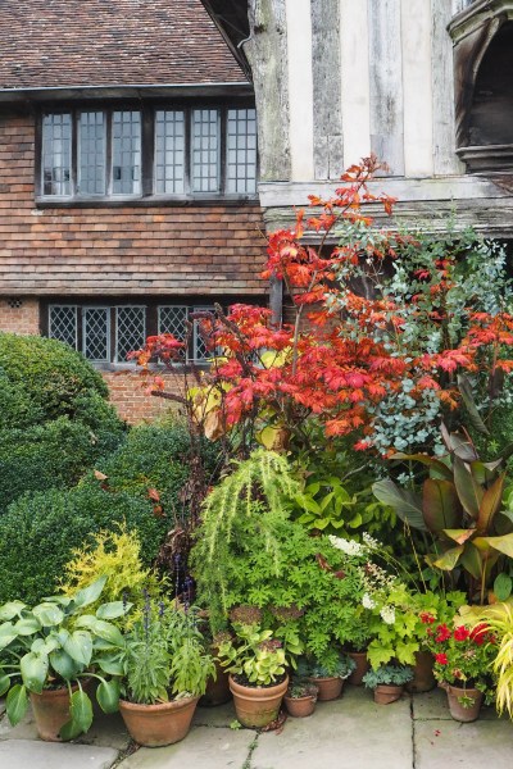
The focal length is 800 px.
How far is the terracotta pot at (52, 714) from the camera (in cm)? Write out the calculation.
Opposite edges: (50, 689), (50, 741)
Actual size ≈ 28.7 cm
Apparent size = 741 - 689 = 52 px
Distance from the camera = focal length * actual size / apparent size = 800 * 28.7 / 52 = 441.5 cm
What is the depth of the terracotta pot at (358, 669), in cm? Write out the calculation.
Opposite edges: (360, 651), (358, 686)
Actual size ≈ 21.3 cm
Apparent size = sqrt((360 - 358)^2 + (686 - 651)^2) = 35 px
Distance from the camera = focal length * actual size / apparent size = 800 * 21.3 / 35 = 486.9 cm
